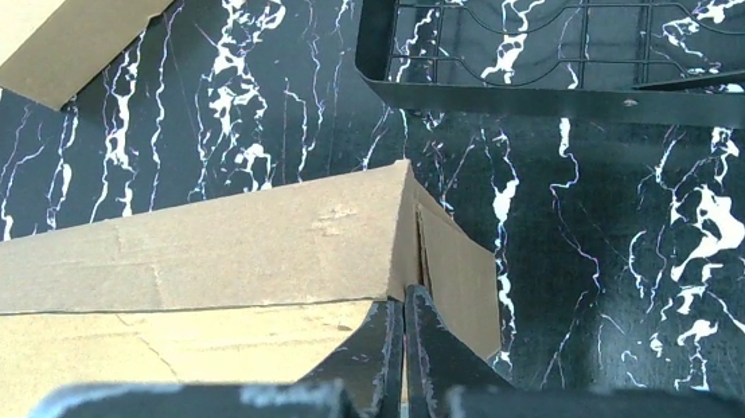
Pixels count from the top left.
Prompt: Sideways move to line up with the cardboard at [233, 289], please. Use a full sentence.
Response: Laterally, the cardboard at [233, 289] lies away from the gripper tips by 5.3 centimetres left.

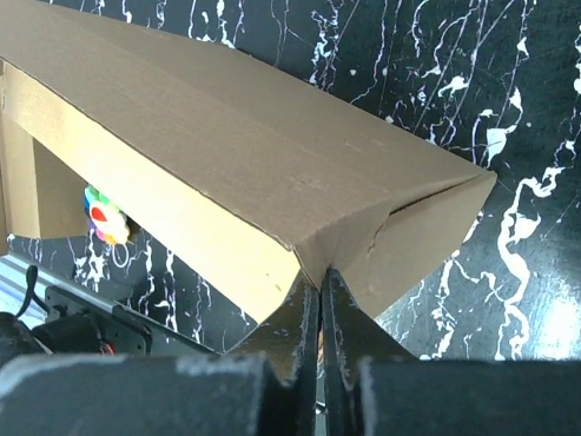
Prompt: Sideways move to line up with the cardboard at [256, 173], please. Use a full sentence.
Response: Laterally, the cardboard at [256, 173] lies away from the gripper tips by 2.0 centimetres left.

